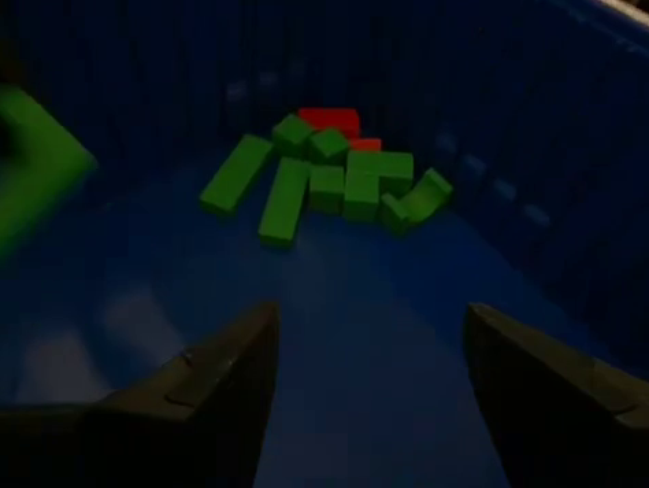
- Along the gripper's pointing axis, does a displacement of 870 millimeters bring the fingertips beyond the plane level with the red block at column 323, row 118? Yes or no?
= Yes
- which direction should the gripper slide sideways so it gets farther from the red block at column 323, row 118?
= right
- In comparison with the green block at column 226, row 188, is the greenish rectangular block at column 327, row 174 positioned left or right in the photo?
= right
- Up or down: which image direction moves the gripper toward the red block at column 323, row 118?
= up
